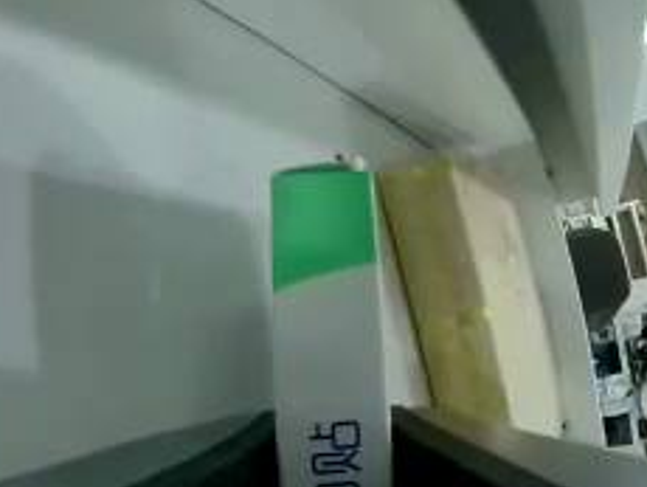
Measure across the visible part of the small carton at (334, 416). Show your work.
Real size ≈ 2.3 cm
Edges: (277, 420), (390, 414)
Apparent size = √((390 - 277)² + (420 - 414)²) = 113 px
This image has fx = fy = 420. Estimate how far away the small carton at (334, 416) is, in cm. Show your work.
Depth = focal length · real size / apparent size = 420 · 2.3 / 113 = 8.5 cm
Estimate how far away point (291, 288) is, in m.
0.085
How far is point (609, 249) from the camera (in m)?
1.640
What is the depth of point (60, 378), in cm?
8.4
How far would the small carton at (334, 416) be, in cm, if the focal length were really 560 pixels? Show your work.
Depth = focal length · real size / apparent size = 560 · 2.3 / 113 = 11.4 cm
